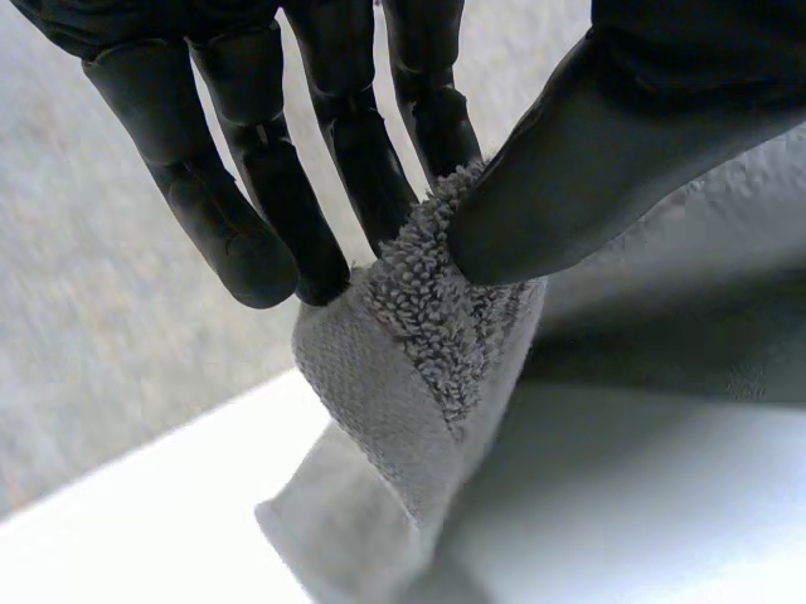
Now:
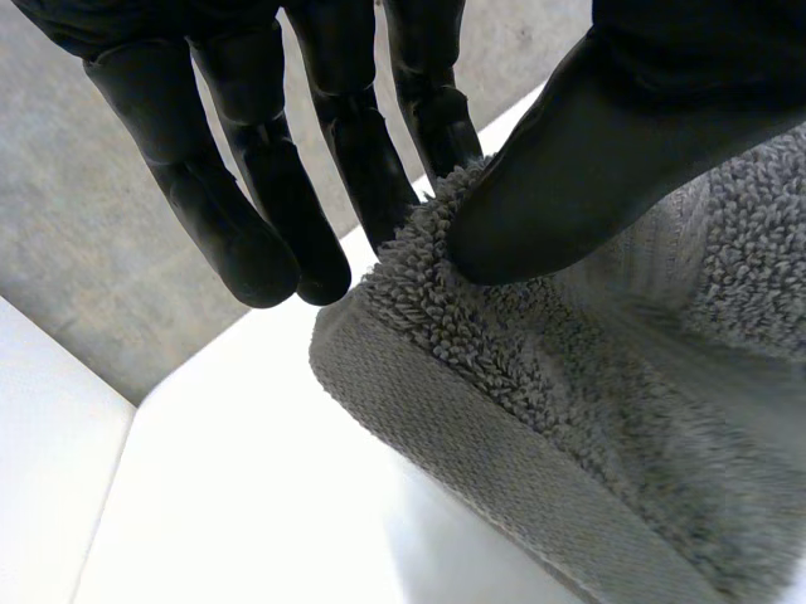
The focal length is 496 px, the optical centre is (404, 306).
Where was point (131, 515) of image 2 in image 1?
out of view
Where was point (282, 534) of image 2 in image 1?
out of view
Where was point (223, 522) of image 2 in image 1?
out of view
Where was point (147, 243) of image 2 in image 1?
[28, 367]
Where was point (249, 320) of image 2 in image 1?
[119, 470]
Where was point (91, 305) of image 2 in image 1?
out of view
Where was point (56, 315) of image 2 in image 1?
out of view
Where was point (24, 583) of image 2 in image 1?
out of view
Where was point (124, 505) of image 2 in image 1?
out of view
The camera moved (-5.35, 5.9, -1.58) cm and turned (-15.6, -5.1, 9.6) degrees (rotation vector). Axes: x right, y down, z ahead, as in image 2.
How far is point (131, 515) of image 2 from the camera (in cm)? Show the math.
In image 1: out of view, so can't triangulate
Depth by eye ≈ 44.4 cm
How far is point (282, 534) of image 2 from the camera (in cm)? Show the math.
In image 1: out of view, so can't triangulate
Depth by eye ≈ 31.1 cm
